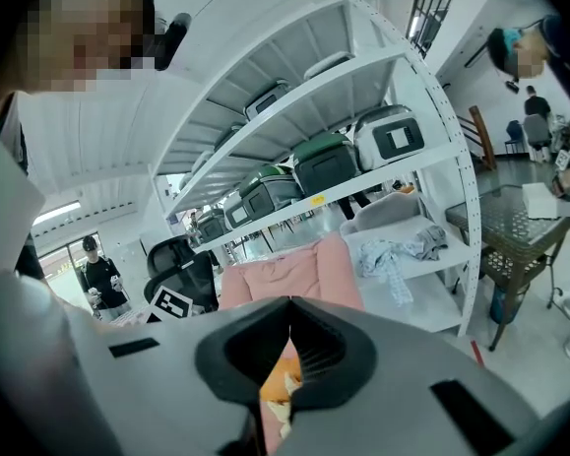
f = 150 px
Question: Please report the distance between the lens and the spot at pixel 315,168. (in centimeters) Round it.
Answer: Close to 64 centimeters.

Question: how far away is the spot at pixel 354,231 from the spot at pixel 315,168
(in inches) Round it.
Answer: Roughly 29 inches in a straight line.

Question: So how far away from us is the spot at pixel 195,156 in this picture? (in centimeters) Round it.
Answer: Looks like 128 centimeters.

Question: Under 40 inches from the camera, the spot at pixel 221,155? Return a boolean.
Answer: true

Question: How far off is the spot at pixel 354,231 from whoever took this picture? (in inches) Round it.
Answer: Looks like 46 inches.

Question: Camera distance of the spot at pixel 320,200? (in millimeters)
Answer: The depth is 562 millimeters.

